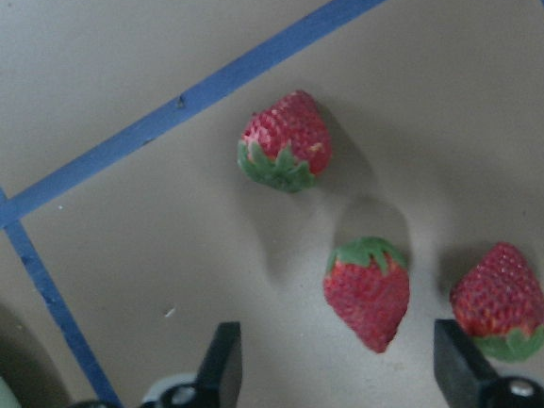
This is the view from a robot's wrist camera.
How much do the fingers need to go left or right to get in line with the small red strawberry at (365, 283)?
0.9 cm right
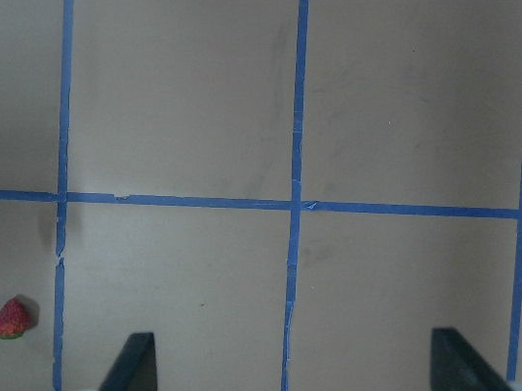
How much do the fingers need to go left or right to get in line with the small red strawberry?
1. 26.3 cm left 2. 26.3 cm right
1
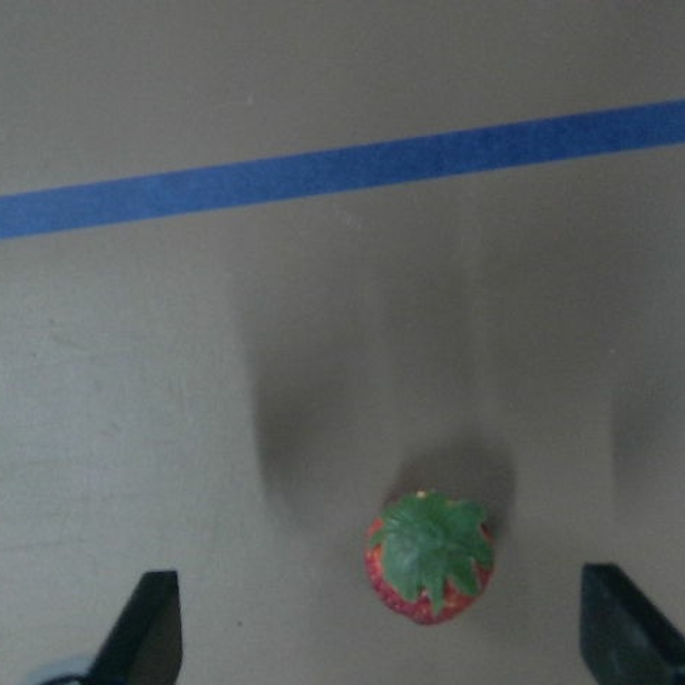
How much do the fingers need to go left or right to get in line with the small red strawberry?
1.2 cm right
